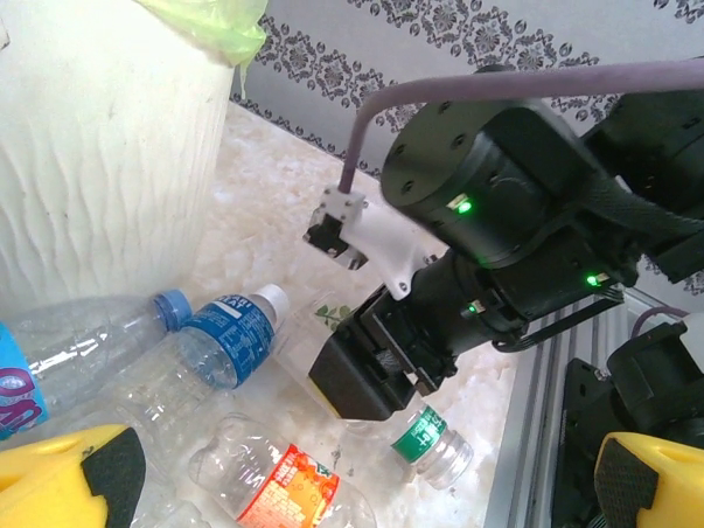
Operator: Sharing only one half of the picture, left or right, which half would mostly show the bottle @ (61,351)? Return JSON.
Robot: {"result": "left"}
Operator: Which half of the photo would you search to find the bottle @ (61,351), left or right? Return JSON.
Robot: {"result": "left"}
